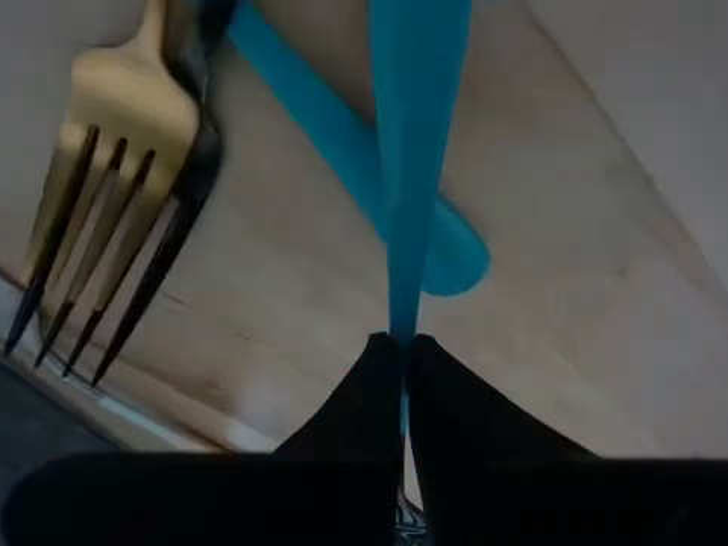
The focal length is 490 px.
Query: Tell me the distance between the camera and the spot at pixel (38, 416).
Result: 15.1 cm
Query: Determine the distance from the spot at pixel (184, 372) to the blue handle at (411, 137).
Result: 9.7 cm
Query: Work out how much farther the spot at pixel (184, 372) lies from the camera than the blue handle at (411, 137) does.
Result: 4.9 cm
Query: I need the actual distance from the spot at pixel (401, 167) to the spot at pixel (50, 170), not the on-screen one.
Result: 7.7 cm
